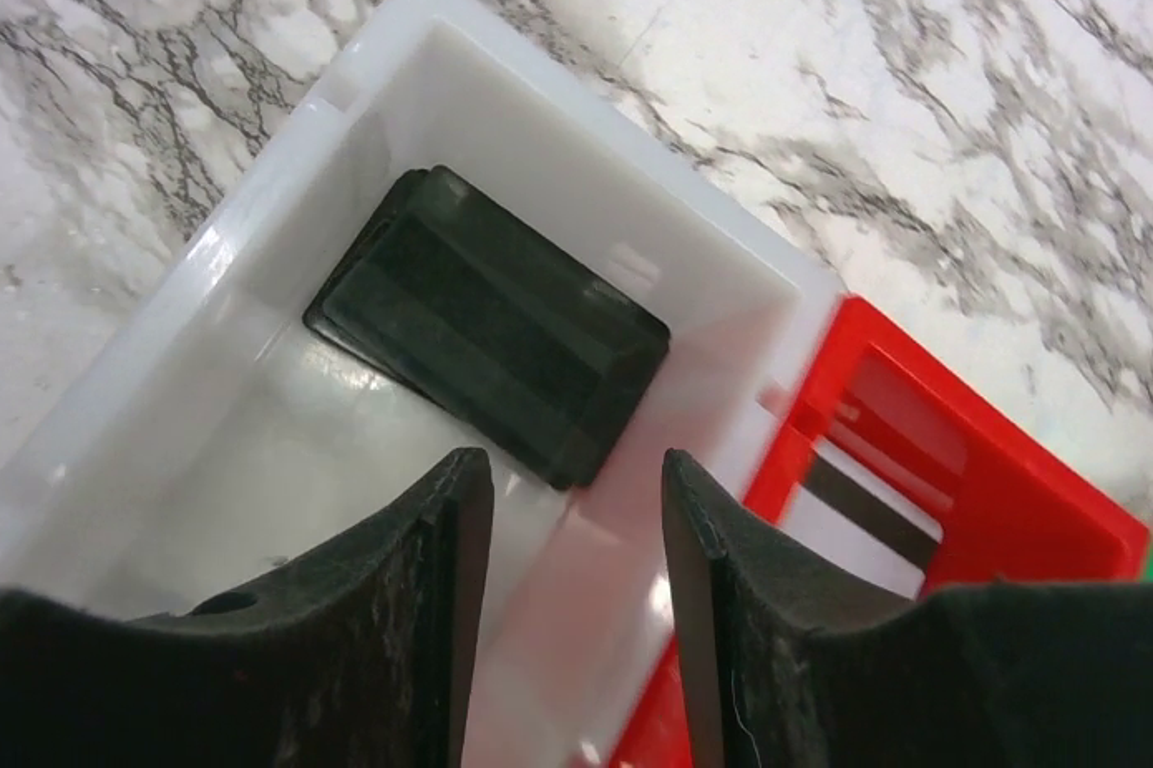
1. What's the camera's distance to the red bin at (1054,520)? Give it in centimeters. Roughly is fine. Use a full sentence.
Measured from the camera, the red bin at (1054,520) is 20 cm away.
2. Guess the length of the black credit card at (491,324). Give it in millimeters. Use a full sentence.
Tip to tip, the black credit card at (491,324) measures about 94 mm.
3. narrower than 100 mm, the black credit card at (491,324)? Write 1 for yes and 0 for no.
1
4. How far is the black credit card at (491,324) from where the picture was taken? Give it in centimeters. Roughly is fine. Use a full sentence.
Looking through the camera, the black credit card at (491,324) is about 21 cm away.
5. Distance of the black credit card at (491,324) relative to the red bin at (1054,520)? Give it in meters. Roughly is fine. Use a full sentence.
The real-world distance between the red bin at (1054,520) and the black credit card at (491,324) is approximately 0.17 m.
